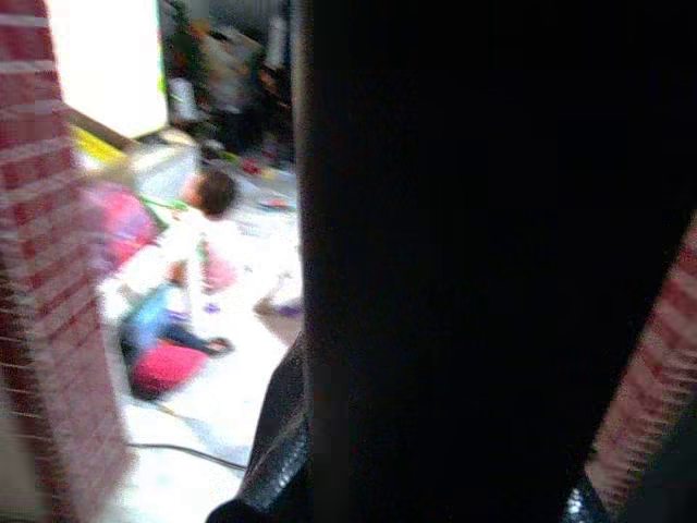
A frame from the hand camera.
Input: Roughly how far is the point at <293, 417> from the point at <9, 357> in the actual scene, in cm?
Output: 75.8 cm
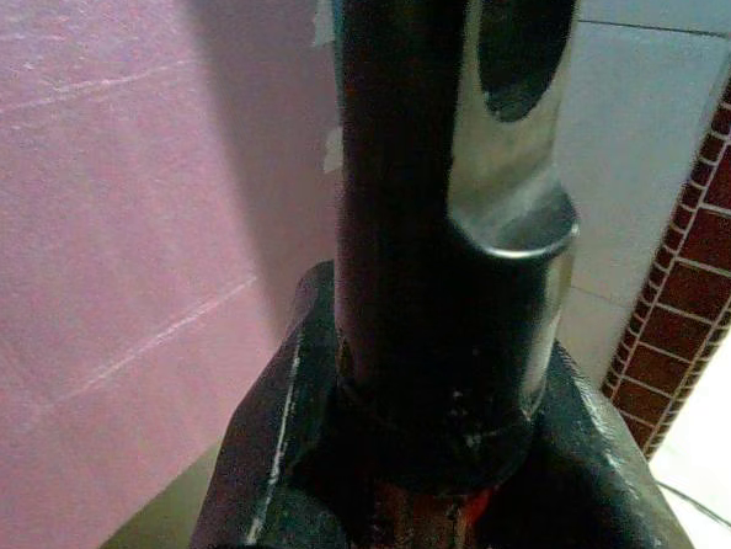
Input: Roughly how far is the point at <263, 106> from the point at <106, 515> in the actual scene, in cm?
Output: 34.7 cm
